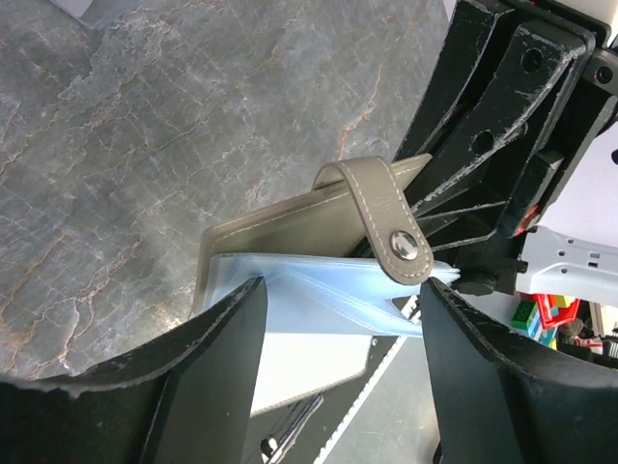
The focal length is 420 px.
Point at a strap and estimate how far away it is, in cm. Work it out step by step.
Pixel: (397, 241)
Edges: (338, 162), (430, 270)
Size in pixels = √((430 − 338)² + (270 − 162)²) = 142 px
Physical size ≈ 4.4 cm
Depth = focal length × physical size / size in pixels = 420 × 4.4 / 142 = 13.0 cm
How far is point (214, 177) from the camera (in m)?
0.343
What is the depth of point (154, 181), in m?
0.307
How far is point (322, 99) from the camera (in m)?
0.429
